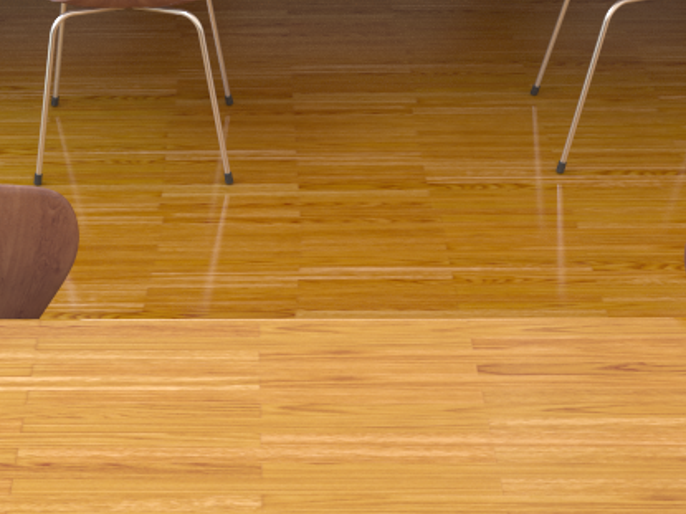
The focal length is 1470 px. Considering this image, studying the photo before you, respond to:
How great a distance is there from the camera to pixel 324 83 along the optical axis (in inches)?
140

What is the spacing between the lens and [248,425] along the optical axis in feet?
5.06

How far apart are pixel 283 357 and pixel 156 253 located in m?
1.31

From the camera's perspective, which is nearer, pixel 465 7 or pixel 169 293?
pixel 169 293

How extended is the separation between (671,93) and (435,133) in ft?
1.96

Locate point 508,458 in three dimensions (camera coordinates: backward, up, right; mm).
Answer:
(-1516, -208, 169)

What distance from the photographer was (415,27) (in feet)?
12.6

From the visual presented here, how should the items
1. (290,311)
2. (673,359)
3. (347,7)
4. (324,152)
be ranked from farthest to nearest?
(347,7) > (324,152) > (290,311) > (673,359)

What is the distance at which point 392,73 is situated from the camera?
11.8ft

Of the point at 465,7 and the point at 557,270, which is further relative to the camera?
the point at 465,7

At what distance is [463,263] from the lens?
2.92 metres

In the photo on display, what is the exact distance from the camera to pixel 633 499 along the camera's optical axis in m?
1.47

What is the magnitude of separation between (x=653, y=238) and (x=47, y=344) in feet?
5.51

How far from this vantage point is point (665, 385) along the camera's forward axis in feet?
5.34

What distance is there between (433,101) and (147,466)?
2.13m

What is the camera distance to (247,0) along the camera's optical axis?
12.9 feet

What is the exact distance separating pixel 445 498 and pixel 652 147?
2.02 m

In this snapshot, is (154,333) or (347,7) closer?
(154,333)

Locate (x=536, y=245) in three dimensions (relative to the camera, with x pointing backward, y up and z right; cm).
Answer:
(-299, 2, 38)

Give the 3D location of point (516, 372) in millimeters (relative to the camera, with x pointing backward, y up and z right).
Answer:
(-1638, -129, 191)

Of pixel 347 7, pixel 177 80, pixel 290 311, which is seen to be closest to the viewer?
pixel 290 311

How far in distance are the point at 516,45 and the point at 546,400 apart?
227 cm

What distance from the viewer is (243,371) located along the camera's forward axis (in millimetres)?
1620
